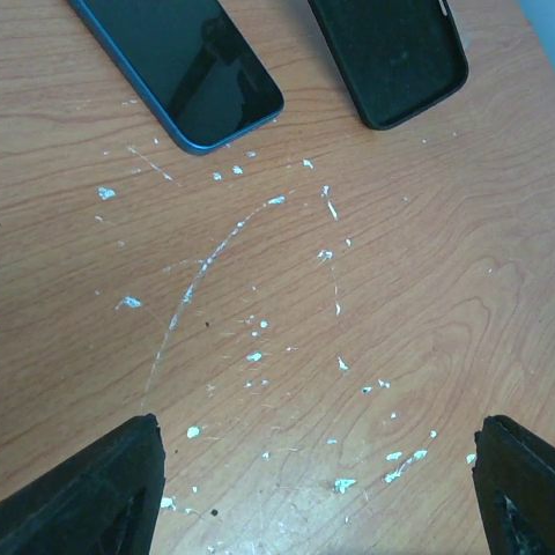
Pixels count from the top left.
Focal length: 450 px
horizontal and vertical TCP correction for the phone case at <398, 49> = right: 5.0 cm, up: 8.4 cm
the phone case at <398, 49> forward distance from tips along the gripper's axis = 24.9 cm
